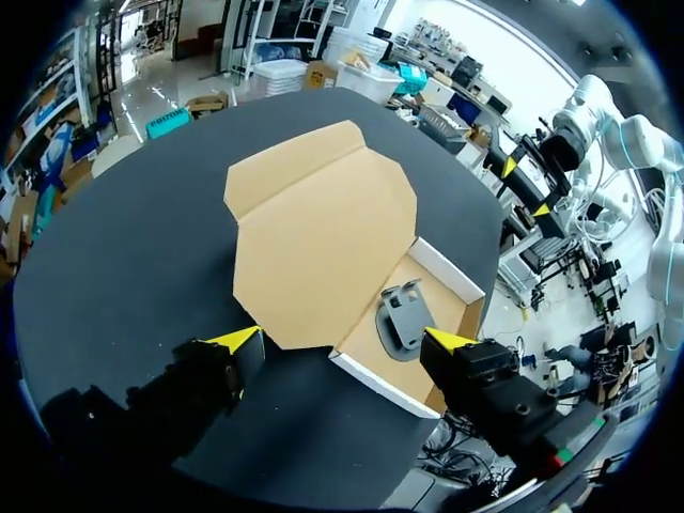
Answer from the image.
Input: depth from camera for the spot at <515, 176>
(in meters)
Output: 0.913 meters
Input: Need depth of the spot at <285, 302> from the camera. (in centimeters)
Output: 16.9 centimeters
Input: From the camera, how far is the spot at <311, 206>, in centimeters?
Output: 19.7 centimeters
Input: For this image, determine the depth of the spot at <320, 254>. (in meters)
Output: 0.196 meters
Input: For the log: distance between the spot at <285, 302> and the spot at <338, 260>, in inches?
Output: 2.5 inches
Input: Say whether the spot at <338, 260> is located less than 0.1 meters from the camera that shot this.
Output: no
